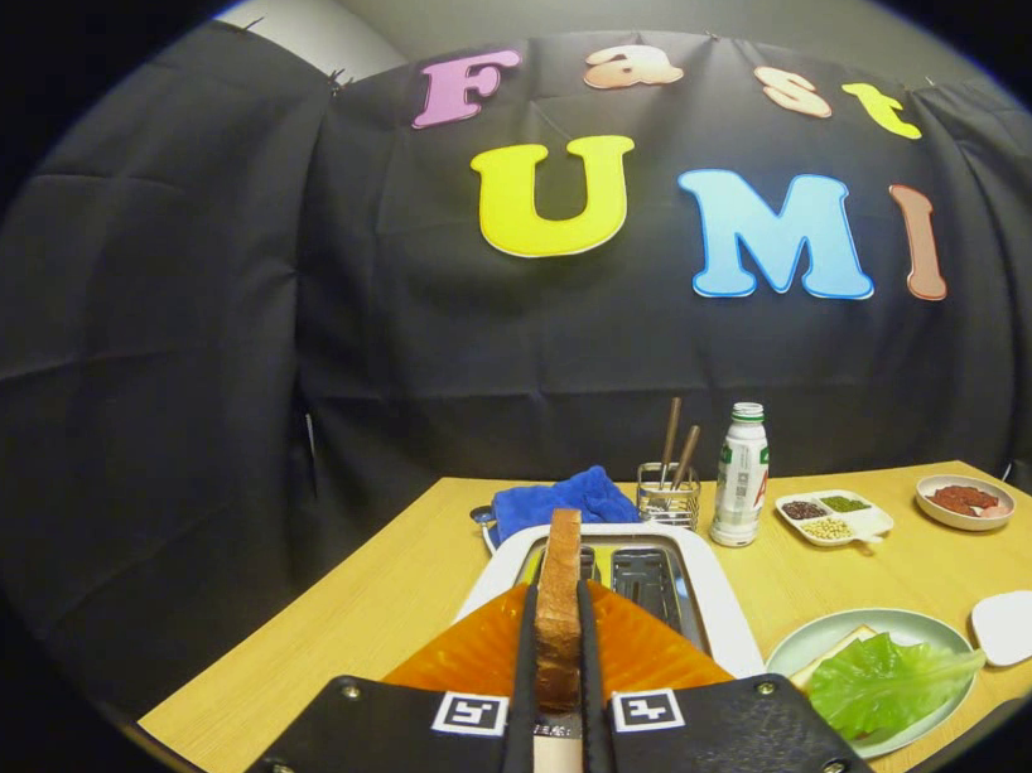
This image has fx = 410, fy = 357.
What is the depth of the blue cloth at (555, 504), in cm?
53.2
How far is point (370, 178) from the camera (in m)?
0.69
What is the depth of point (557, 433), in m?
0.75
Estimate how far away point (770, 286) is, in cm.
63.4
